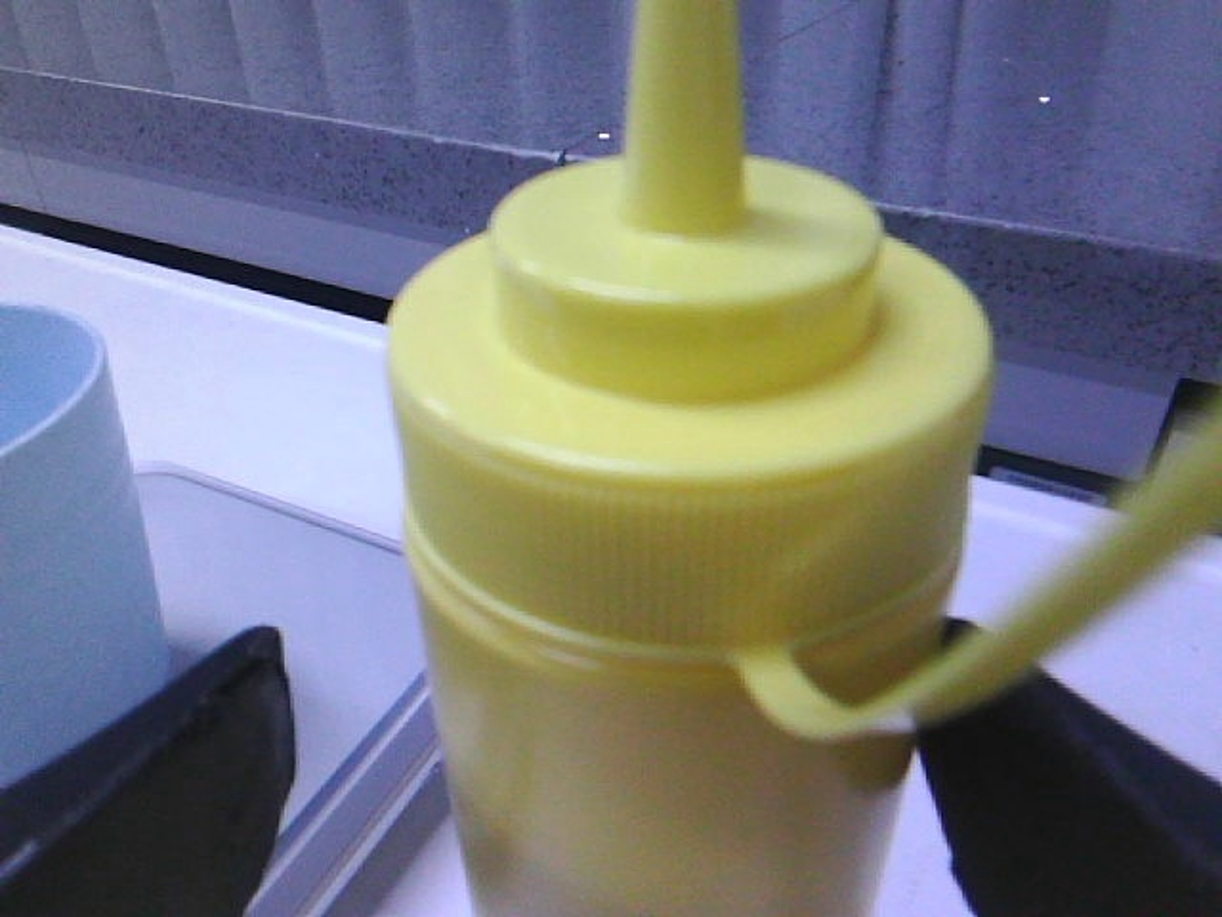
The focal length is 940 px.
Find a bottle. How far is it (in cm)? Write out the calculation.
Location: (694, 400)
Opposite edges: (405, 458), (972, 458)
Apparent size = 972 - 405 = 567 px
Physical size ≈ 5.2 cm
Distance from the camera = focal length · physical size / apparent size = 940 · 5.2 / 567 = 8.6 cm
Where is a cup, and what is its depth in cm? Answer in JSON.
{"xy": [83, 639], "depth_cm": 18.3}
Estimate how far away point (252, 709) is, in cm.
10.1
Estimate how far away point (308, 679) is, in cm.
22.4
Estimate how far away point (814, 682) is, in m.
0.083
